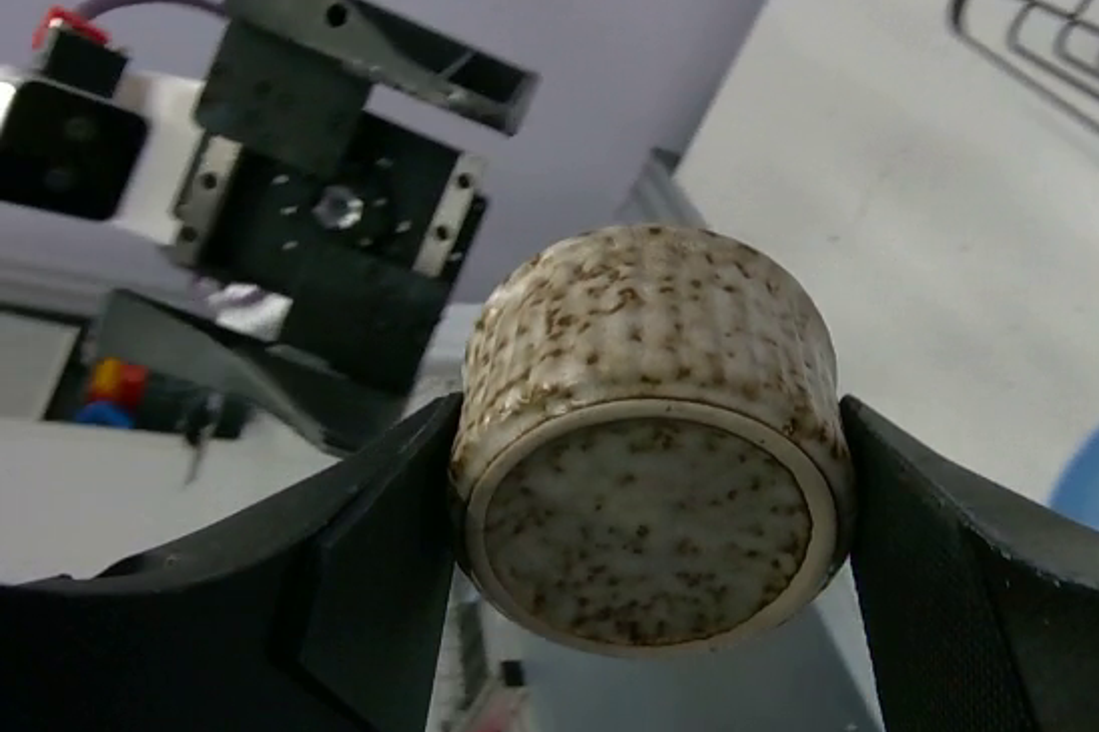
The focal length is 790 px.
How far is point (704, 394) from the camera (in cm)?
10.5
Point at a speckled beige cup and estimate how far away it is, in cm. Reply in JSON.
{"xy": [652, 478], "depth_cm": 11.2}
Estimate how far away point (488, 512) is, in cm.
11.5
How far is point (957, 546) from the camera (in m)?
0.081
